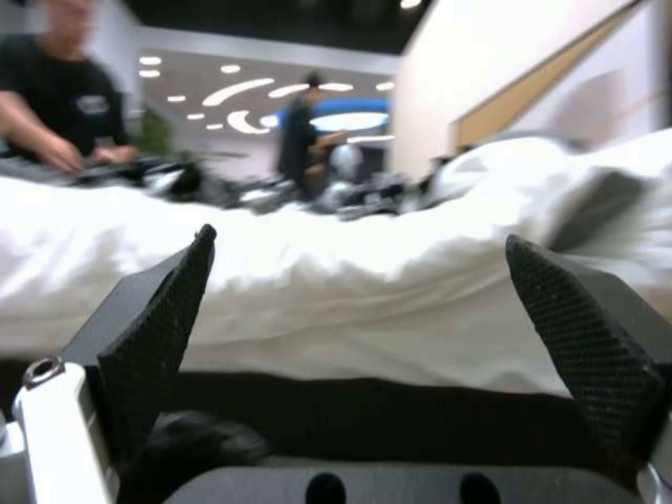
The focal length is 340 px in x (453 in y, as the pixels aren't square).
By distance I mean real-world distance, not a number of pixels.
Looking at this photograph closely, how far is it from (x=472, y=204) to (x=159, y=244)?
1.952 feet

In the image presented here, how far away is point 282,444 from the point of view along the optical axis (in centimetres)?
64.8

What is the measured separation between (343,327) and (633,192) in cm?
70.7

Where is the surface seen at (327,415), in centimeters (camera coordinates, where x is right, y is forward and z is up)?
(-1.8, 64.5, -23.7)

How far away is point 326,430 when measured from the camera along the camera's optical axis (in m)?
0.65

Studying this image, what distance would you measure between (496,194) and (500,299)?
162mm

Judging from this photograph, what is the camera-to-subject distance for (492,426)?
26.78 inches

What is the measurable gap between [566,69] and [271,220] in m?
1.29

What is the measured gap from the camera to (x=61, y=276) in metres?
0.56

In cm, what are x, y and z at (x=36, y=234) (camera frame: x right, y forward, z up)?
(-51.0, 57.1, 1.8)

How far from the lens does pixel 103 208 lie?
609mm

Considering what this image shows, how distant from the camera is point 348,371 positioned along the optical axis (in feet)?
2.10

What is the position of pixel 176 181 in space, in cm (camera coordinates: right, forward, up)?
(-32.8, 69.6, 10.5)

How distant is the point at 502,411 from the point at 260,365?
0.49 m

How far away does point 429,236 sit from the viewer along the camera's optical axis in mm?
633

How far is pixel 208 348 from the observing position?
0.59 metres

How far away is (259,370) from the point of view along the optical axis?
62.2cm

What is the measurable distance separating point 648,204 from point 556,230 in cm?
25.3
